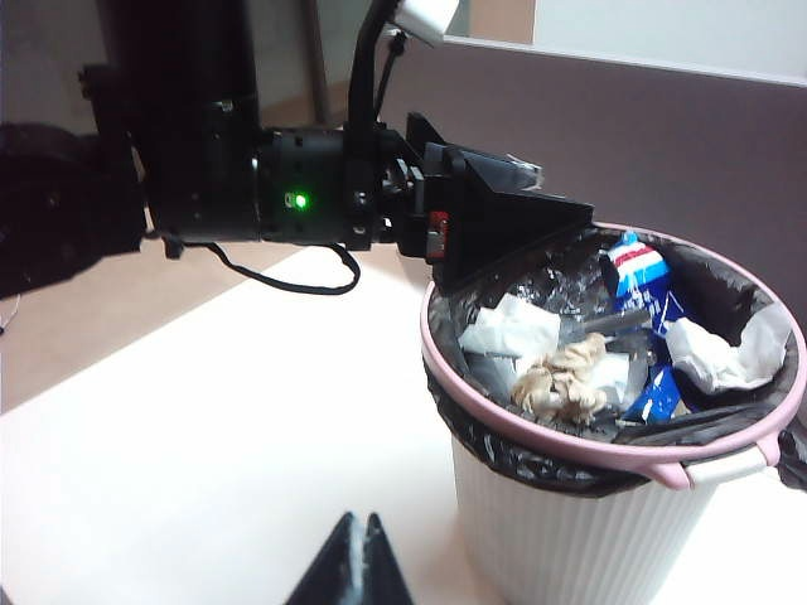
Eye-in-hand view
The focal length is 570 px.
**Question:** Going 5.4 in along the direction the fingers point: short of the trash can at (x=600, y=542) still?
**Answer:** yes

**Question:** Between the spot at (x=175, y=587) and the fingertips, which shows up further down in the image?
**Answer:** the spot at (x=175, y=587)

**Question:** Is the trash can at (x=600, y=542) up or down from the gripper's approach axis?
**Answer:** down

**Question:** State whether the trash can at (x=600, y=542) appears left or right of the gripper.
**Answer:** right

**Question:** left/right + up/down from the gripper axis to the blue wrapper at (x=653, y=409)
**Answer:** right by 5.8 in and down by 5.8 in

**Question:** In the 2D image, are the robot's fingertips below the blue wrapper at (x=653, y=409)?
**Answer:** yes

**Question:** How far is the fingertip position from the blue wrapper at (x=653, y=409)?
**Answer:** 11.2 in

